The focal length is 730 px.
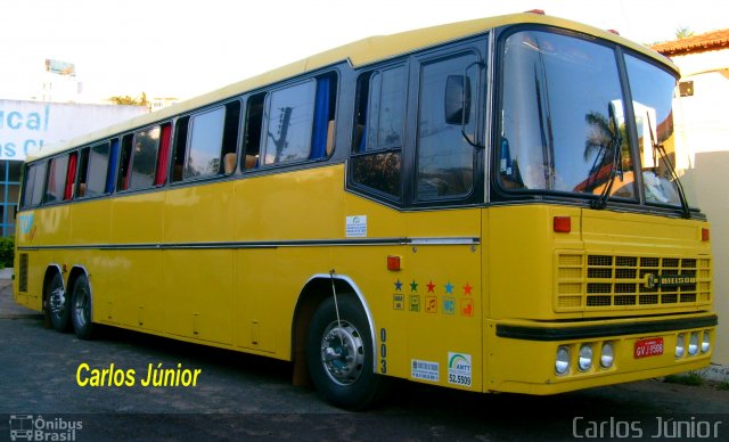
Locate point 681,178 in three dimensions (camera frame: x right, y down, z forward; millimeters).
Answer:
(2768, -373, 6344)

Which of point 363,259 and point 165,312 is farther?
point 165,312

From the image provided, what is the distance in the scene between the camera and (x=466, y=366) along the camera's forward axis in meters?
5.30

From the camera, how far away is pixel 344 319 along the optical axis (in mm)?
6512

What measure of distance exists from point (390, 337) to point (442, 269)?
82 cm

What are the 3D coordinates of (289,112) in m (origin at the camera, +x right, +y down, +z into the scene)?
(-0.77, -1.12, 7.49)

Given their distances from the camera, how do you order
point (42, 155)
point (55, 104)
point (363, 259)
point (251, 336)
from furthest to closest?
point (55, 104) > point (42, 155) > point (251, 336) > point (363, 259)

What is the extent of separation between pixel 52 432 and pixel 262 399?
80.5 inches

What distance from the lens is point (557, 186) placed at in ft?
17.0

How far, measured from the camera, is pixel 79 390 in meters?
7.53

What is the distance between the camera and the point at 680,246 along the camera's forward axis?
5.95 metres

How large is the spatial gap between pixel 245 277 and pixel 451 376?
124 inches

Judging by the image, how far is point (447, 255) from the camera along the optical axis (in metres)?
5.53

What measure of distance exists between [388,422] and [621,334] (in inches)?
81.0

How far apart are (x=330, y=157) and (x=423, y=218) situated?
1.41m

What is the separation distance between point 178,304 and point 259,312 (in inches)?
76.2

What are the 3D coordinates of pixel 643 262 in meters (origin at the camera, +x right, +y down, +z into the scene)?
(2.12, 0.32, 5.54)

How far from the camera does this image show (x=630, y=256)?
5422mm

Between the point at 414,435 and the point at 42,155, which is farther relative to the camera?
the point at 42,155

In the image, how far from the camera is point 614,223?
537 centimetres

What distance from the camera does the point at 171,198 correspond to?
932cm

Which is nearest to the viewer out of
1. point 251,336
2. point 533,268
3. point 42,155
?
point 533,268

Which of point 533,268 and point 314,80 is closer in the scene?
point 533,268
